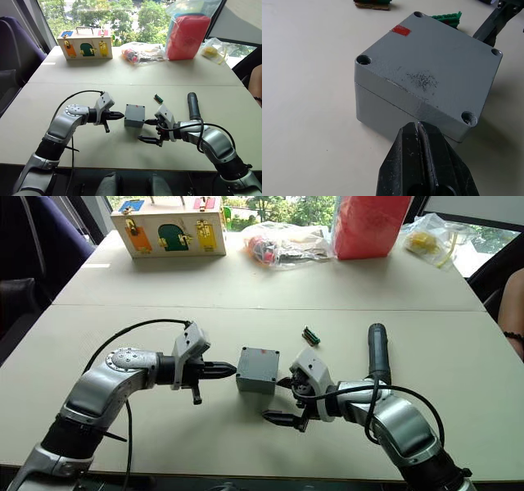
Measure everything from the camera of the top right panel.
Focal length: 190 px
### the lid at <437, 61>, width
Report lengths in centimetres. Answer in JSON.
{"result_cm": 6.9}

